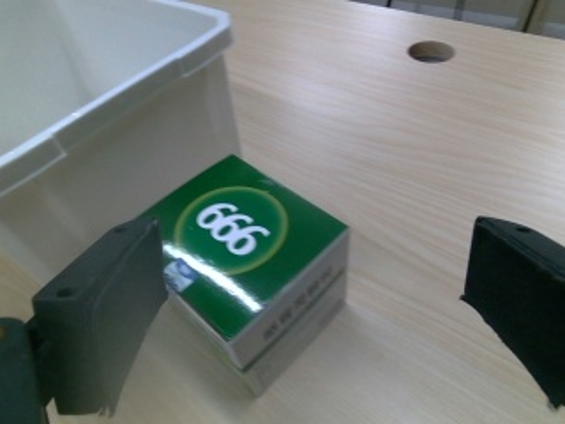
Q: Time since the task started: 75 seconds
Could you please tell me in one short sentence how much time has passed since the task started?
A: 75 seconds have passed since the task started.
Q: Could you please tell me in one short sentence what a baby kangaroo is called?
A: A baby kangaroo is called a joey.
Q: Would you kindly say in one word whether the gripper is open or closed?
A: Open
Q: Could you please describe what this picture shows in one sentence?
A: A green and white box sits on a light wood-grain table beside a white plastic bin, with two dark gripper fingers at the edges of the view.
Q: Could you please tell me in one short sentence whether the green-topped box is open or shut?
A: The green-topped box is shut.
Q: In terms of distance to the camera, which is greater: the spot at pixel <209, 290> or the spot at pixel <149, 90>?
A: the spot at pixel <149, 90>
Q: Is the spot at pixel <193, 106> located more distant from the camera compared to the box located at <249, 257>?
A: yep
